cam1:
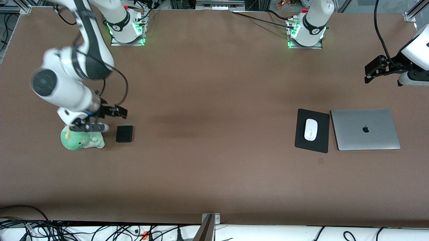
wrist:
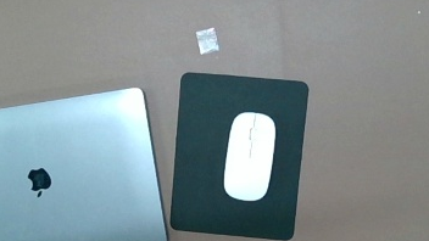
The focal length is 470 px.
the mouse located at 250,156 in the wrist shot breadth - 5.8 cm
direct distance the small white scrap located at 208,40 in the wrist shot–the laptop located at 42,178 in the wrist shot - 27.3 cm
